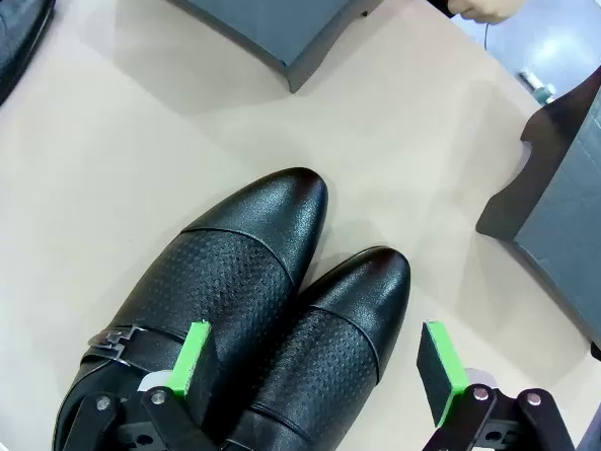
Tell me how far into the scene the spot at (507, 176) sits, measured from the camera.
302 millimeters

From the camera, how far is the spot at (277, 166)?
271 millimeters

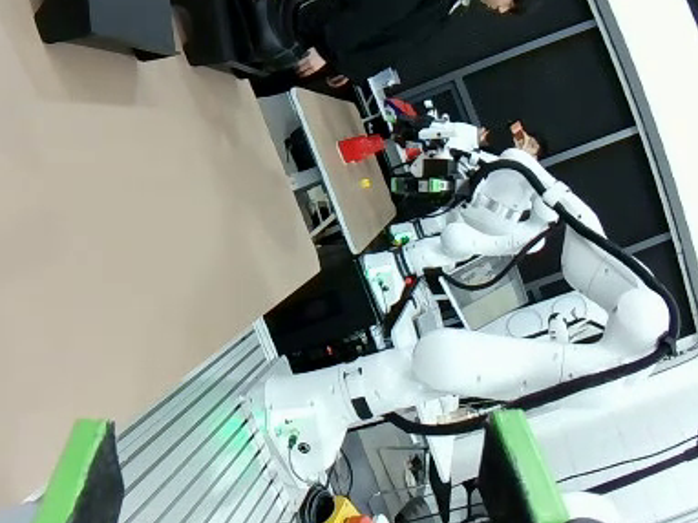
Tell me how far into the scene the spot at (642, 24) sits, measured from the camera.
4107 millimeters

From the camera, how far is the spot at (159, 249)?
749 millimeters

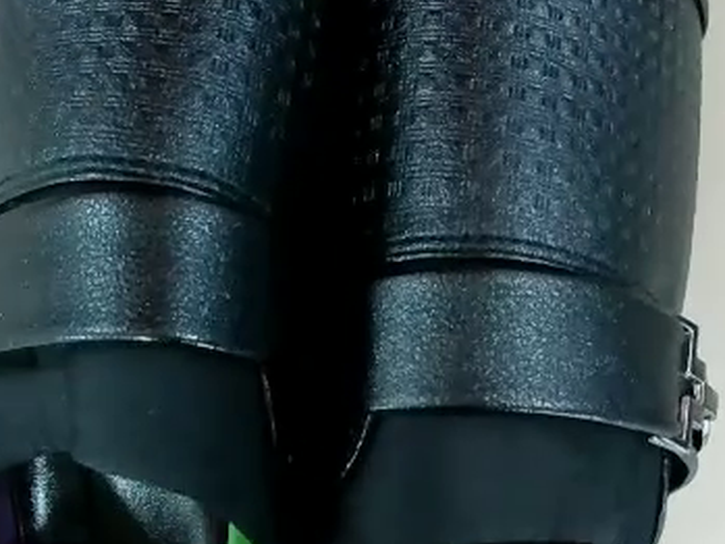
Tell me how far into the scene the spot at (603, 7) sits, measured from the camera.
128 millimeters

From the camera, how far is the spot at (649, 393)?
114 millimeters

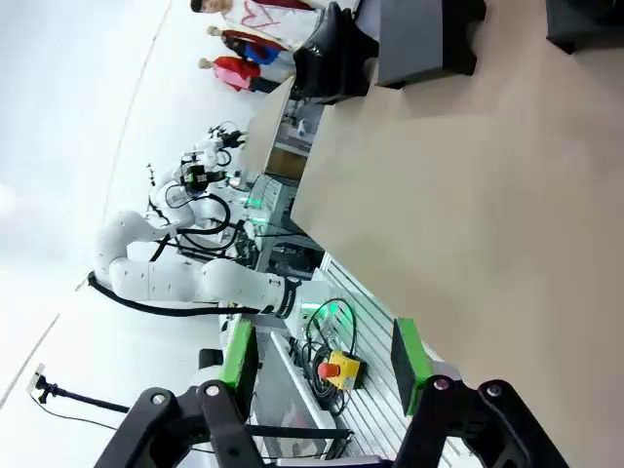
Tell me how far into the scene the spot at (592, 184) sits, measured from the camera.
268 millimeters

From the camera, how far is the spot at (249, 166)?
2421 millimeters

